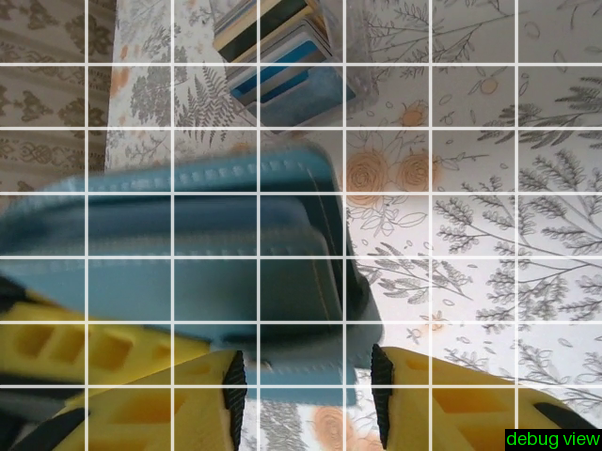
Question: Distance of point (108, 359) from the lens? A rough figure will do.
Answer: 10 cm

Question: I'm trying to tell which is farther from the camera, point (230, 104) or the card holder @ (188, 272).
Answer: Point (230, 104)

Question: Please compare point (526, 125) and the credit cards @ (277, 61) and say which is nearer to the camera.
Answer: Point (526, 125)

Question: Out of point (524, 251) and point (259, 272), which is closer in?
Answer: Point (259, 272)

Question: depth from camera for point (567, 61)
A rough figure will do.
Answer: 19 cm

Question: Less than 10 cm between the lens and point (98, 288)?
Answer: Yes

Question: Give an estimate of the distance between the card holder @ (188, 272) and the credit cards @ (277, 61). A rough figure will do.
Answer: 22 cm

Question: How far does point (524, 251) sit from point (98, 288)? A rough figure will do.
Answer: 21 cm

